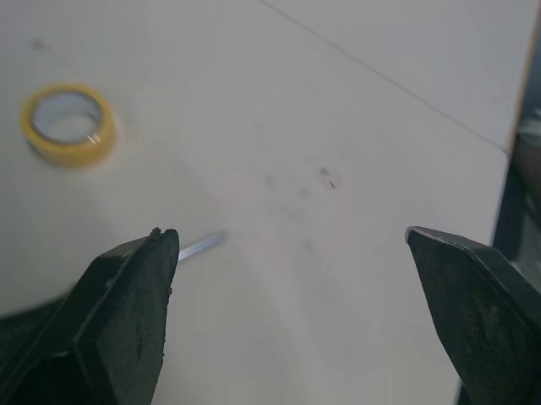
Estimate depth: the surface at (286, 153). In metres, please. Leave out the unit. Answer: 0.230
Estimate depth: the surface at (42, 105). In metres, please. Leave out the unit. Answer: 0.191
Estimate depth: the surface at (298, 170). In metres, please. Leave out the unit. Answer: 0.228
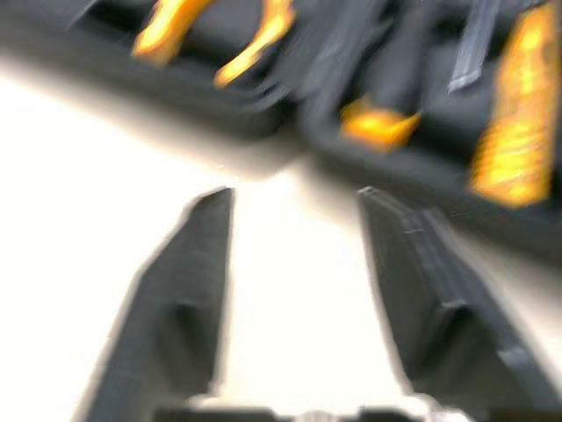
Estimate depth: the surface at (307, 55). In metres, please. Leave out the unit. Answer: 0.156
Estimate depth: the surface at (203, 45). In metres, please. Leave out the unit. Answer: 0.165
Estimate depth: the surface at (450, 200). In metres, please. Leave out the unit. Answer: 0.124
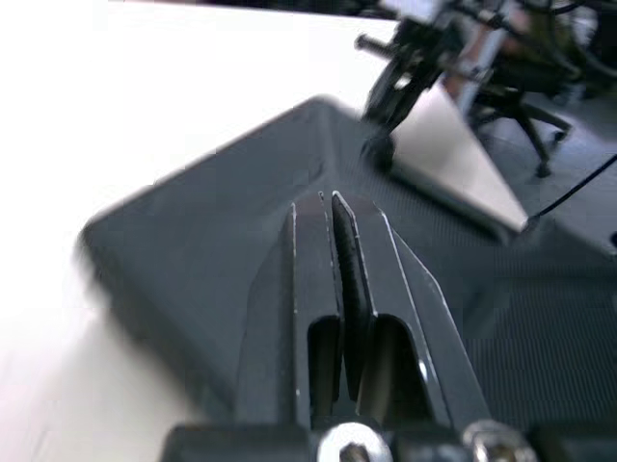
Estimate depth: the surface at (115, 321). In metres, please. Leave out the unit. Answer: 0.196
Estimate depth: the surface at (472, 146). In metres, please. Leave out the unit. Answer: 0.381
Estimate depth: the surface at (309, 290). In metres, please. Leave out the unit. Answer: 0.062
